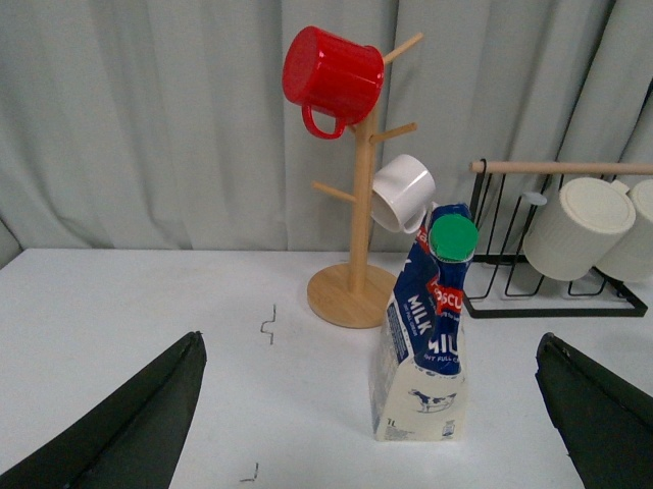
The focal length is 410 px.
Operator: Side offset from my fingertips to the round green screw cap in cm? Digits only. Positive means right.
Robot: 7.5
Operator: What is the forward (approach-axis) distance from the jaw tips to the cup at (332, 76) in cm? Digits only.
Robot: 29.8
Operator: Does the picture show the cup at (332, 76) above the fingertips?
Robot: Yes
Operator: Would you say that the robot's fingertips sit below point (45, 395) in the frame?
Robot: No
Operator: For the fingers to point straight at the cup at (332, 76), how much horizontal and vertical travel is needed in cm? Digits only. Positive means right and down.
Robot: [-0.4, -2.5]
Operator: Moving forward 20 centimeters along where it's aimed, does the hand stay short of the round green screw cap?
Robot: No
